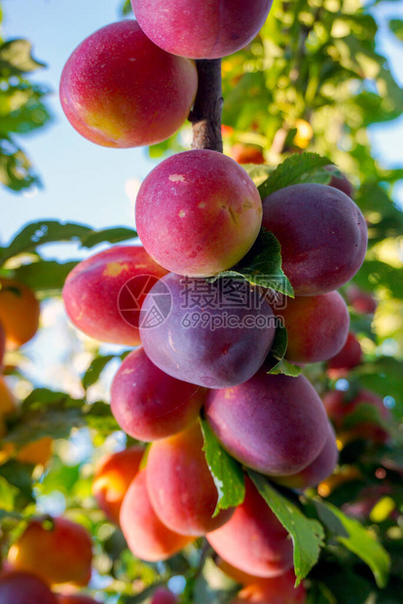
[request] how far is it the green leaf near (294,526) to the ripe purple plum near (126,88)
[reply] 150 mm
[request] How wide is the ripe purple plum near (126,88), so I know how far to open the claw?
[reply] 39 mm
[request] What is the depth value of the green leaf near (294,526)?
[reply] 237 mm
